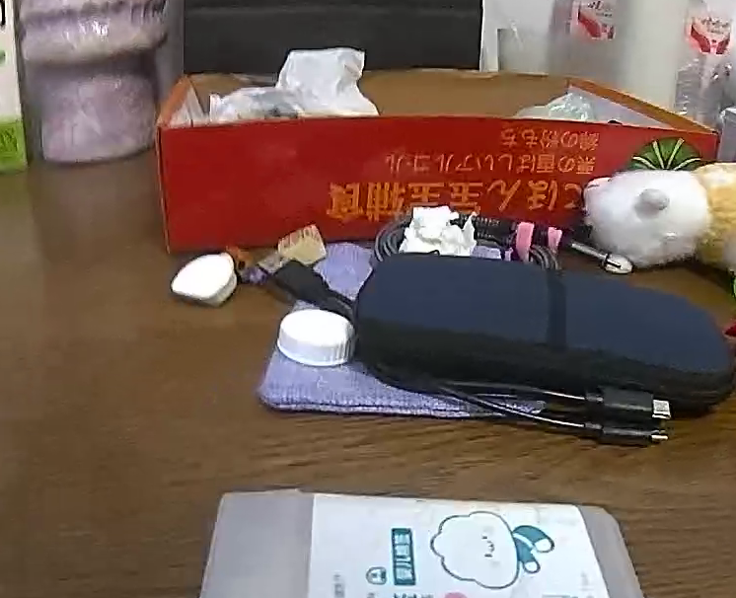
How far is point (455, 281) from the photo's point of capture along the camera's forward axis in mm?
270

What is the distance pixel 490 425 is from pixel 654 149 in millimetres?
243

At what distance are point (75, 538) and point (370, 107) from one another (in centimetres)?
44.8

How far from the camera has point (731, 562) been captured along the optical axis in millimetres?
180

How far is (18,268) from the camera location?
1.266 ft

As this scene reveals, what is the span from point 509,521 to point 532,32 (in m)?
0.681

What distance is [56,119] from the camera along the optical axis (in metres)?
0.602

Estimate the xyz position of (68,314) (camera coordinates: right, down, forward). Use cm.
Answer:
(-14.1, 0.3, 32.9)

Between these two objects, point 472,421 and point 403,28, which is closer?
point 472,421

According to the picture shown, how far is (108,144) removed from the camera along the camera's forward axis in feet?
2.002

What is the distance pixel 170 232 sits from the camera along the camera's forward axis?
0.380 metres

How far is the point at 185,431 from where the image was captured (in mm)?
240

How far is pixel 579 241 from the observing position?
0.379 meters

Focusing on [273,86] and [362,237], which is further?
[273,86]

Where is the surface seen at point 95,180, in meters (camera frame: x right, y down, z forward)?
(-0.213, -0.099, 0.550)

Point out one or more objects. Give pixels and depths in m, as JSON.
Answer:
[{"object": "orange cardboard box", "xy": [419, 178], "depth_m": 0.390}, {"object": "purple cloth", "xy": [331, 385], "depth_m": 0.255}, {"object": "vase", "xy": [94, 30], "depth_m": 0.556}, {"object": "white plug", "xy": [204, 281], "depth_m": 0.327}, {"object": "dark blue pouch", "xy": [548, 331], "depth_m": 0.244}, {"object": "thermos", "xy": [646, 10], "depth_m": 0.582}]

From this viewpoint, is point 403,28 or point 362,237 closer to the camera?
point 362,237

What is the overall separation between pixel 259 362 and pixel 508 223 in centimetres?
15.8
